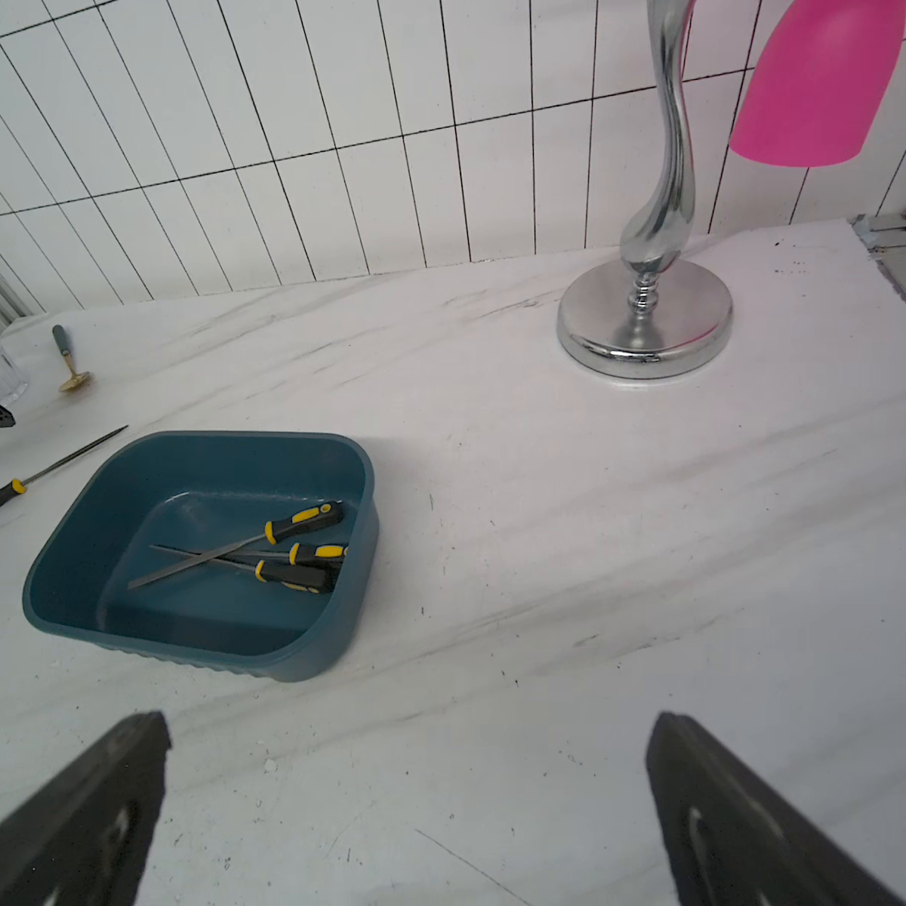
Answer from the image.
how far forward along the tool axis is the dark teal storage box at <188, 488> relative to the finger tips I'd say 330 millimetres.
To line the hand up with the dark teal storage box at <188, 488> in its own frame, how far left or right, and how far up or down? The gripper should go 202 millimetres to the left and 142 millimetres down.
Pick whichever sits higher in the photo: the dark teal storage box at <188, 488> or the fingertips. The dark teal storage box at <188, 488> is higher in the photo.
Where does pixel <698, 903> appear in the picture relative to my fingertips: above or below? In the picture, pixel <698, 903> is below the fingertips.
